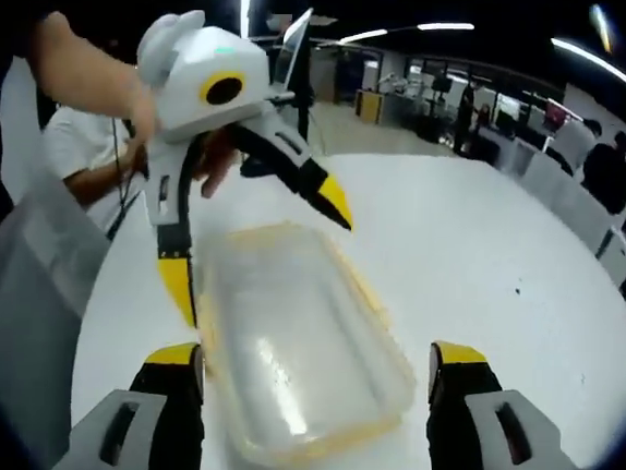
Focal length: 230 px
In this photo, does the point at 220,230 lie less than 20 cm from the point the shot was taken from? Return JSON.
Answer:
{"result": false}
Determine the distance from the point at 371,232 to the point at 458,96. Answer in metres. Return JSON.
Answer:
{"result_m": 4.436}
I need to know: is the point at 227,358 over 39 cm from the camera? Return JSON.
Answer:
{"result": false}
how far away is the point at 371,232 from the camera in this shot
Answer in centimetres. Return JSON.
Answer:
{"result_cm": 33.0}
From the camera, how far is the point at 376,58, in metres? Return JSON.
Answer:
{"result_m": 3.889}
